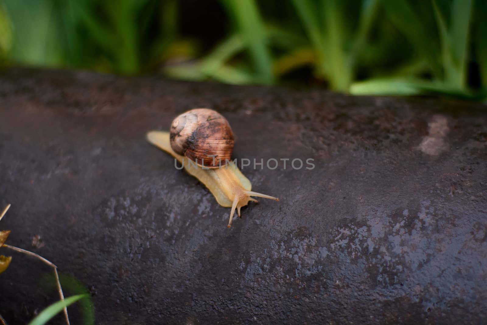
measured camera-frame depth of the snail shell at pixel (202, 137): 29 cm.
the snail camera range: 29 cm.
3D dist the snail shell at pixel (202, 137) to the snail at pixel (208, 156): 1 cm.
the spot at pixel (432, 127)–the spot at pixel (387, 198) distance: 6 cm.
